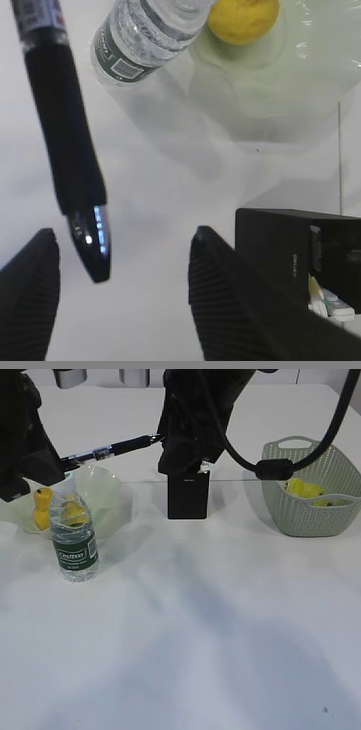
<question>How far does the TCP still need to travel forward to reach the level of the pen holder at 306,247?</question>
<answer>around 14.2 cm</answer>
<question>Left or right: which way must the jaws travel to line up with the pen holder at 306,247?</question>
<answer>right</answer>
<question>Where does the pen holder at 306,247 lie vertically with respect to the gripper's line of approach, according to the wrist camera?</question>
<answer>down 11.5 cm</answer>
